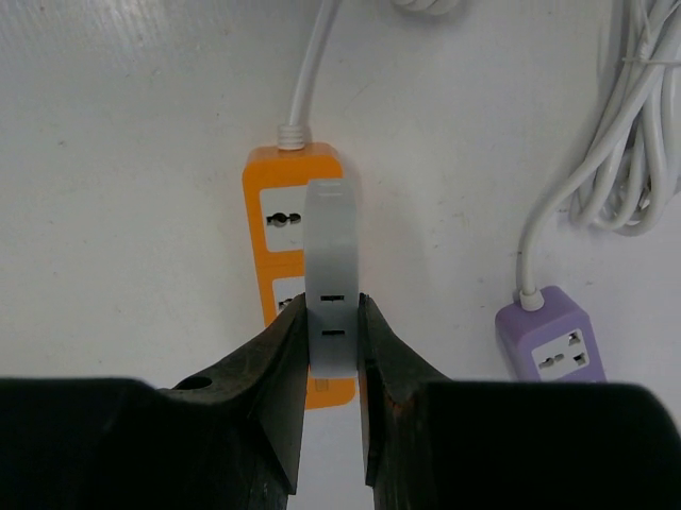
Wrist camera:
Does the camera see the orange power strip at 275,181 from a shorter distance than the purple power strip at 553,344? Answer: yep
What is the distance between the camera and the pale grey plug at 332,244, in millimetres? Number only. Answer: 120
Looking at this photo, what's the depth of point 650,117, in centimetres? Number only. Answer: 20.7
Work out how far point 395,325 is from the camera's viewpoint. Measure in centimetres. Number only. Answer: 28.2
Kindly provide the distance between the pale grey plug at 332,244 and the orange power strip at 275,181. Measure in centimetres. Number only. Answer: 9.3
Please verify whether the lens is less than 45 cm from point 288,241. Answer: yep
